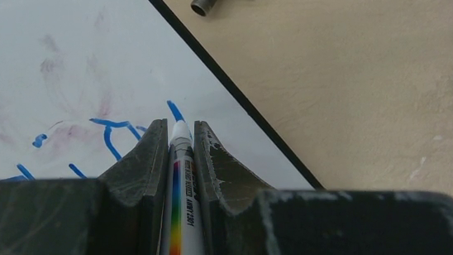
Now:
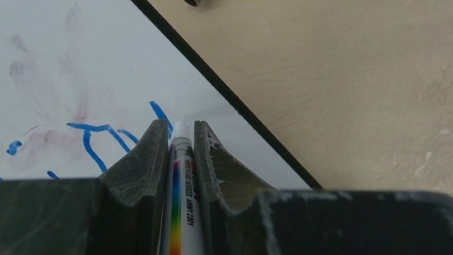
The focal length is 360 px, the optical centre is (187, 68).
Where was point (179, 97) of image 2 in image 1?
[194, 97]
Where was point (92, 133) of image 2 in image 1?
[113, 129]
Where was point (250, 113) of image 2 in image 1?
[259, 115]
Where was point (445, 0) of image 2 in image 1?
[439, 16]
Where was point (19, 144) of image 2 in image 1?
[44, 137]
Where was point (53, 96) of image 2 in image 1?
[78, 93]
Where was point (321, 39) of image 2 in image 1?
[323, 49]
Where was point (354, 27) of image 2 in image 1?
[354, 39]
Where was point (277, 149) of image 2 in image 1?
[282, 149]
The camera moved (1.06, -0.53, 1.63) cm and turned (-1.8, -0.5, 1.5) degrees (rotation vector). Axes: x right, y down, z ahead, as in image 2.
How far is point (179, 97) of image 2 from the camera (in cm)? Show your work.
In image 1: (194, 97)
Lens distortion: small
Without the rotation = (194, 97) rotated by (1.8, 0.5, -1.5) degrees = (198, 85)
Disparity in x = 198 - 179 = 19 px
Pixels from centre = 198 - 187 = 11 px
Depth = (focal length * move right - pixels from centre * move ahead) / disparity = (360 * 1.06 - 11 * 1.63) / 19 = (381.6 - 17.93) / 19 = 363.67 / 19 = 19.1 cm
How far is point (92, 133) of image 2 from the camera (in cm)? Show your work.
In image 1: (113, 129)
Lens distortion: small
Without the rotation = (113, 129) rotated by (1.8, 0.5, -1.5) degrees = (118, 119)
Disparity in x = 118 - 92 = 26 px
Pixels from centre = 118 - 187 = -69 px
Depth = (focal length * move right - pixels from centre * move ahead) / disparity = (360 * 1.06 - (-69) * 1.63) / 26 = (381.6 - (-112.47)) / 26 = 494.07 / 26 = 19.0 cm
